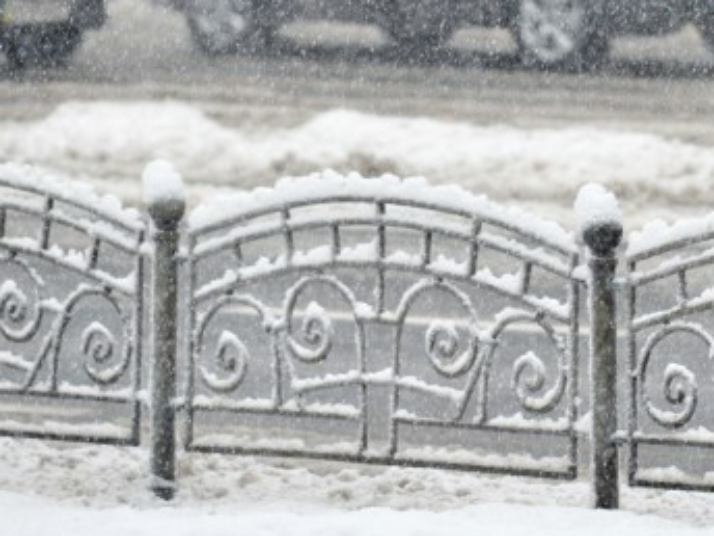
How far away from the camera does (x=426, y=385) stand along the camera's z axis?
57.0ft

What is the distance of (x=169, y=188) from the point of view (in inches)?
685

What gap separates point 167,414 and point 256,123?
53.7ft

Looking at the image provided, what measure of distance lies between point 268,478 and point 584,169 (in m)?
12.3

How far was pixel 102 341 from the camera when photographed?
17.9 m

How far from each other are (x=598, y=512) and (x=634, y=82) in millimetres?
21543

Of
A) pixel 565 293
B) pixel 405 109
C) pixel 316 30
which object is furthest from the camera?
pixel 316 30

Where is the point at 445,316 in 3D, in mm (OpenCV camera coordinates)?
(264, 146, 17608)

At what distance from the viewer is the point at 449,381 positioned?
69.0 feet

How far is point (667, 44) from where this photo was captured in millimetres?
41680

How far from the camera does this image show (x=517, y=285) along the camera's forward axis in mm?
17072

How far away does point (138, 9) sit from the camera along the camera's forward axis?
47.6 metres

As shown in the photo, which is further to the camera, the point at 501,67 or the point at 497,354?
the point at 501,67

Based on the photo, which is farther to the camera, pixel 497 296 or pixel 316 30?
pixel 316 30

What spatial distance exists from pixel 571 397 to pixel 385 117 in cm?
1602

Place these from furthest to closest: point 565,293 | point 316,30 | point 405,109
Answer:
point 316,30
point 405,109
point 565,293

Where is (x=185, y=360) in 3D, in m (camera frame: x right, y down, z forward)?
(-0.53, 0.28, 18.09)

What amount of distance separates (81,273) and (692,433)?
2.18m

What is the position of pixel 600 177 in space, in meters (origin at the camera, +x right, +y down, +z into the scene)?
(1.23, -0.46, 29.73)

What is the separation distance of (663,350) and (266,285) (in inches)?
166

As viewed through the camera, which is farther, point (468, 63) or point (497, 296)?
point (468, 63)

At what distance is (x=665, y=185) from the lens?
2908cm

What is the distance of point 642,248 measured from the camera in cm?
1672
